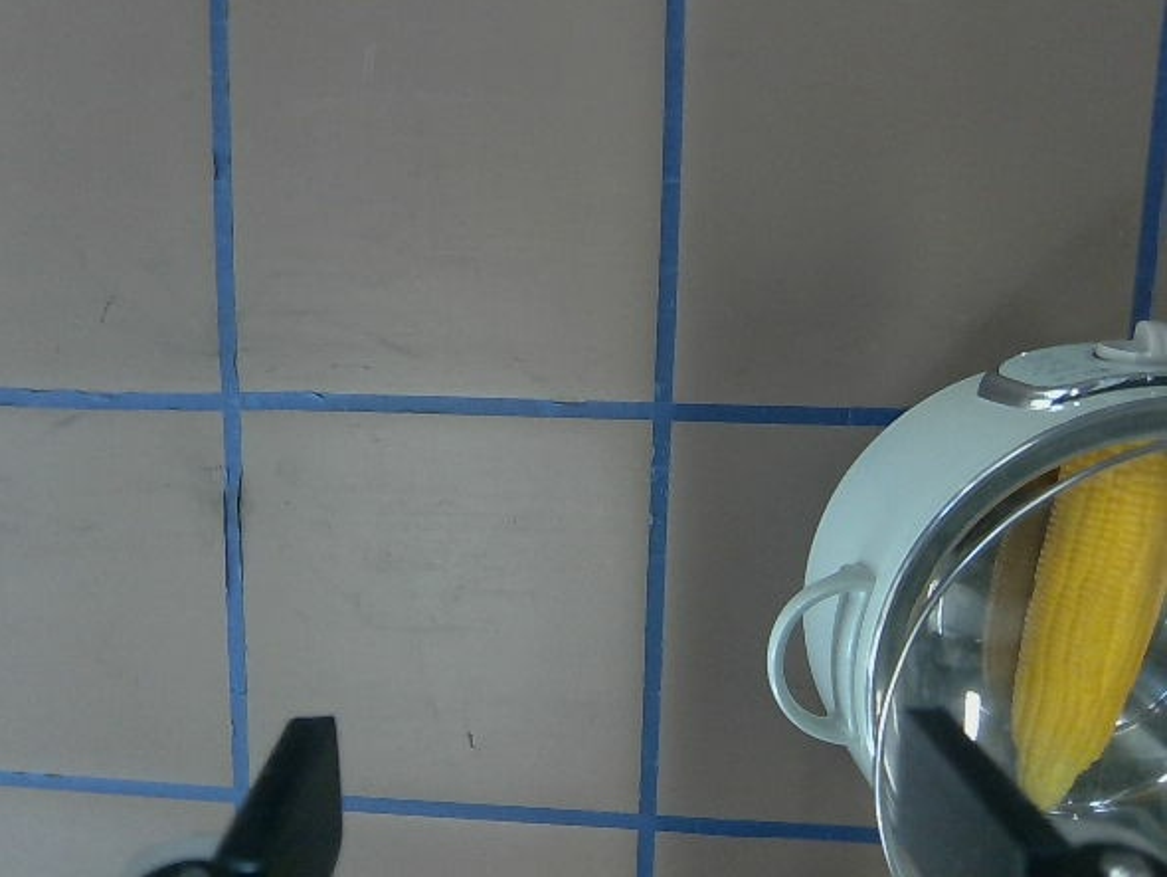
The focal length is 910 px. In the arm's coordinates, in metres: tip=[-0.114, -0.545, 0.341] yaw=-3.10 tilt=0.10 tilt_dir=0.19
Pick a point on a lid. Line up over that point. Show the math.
Lid: at (1033, 634)
Spot straight below the gripper: (621, 435)
Error right in the picture ≈ 0.190 m
Error up in the picture ≈ -0.082 m
Picture right, in the arm's axes = (cos(yaw), sin(yaw)) = (cos(-3.10), sin(-3.10)) = (-0.999, -0.042)
Picture up, in the arm's axes = (-sin(yaw), cos(yaw)) = (0.042, -0.999)
Move = error right × picture right + error up × picture up = 0.190 × (-0.999, -0.042) + (-0.082) × (0.042, -0.999) = (-0.193, 0.074) m
Goal = tip + move = (-0.114, -0.545) + (-0.193, 0.074) = (-0.307, -0.471) m
Distance to move = √((-0.193)² + 0.074²) = 0.207 m
Lined up to begin with (within 0.02 m)? 0.207 ≥ 0.02, so no
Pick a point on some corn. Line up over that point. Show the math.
Corn: at (1098, 590)
Spot straight below the gripper: (621, 435)
Error right in the picture ≈ 0.206 m
Error up in the picture ≈ -0.054 m
Picture right, in the arm's axes = (cos(yaw), sin(yaw)) = (cos(-3.10), sin(-3.10)) = (-0.999, -0.042)
Picture up, in the arm's axes = (-sin(yaw), cos(yaw)) = (0.042, -0.999)
Move = error right × picture right + error up × picture up = 0.206 × (-0.999, -0.042) + (-0.054) × (0.042, -0.999) = (-0.208, 0.045) m
Goal = tip + move = (-0.114, -0.545) + (-0.208, 0.045) = (-0.322, -0.500) m
Distance to move = √((-0.208)² + 0.045²) = 0.213 m
Lined up to begin with (within 0.02 m)? 0.213 ≥ 0.02, so no
